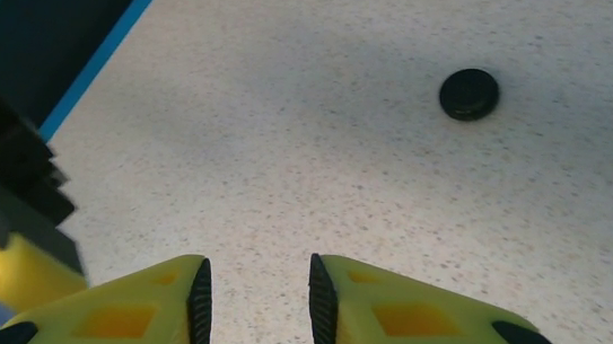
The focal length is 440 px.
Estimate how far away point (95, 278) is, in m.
0.525
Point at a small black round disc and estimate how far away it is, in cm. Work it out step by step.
Position in the image: (471, 90)
Edge pixels: (458, 73), (480, 117)
Apparent span = √((480 - 458)² + (117 - 73)²) = 49 px
True span ≈ 4.5 cm
Depth = focal length × true span / apparent span = 440 × 4.5 / 49 = 40.4 cm
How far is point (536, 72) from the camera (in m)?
0.376
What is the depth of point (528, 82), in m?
0.375
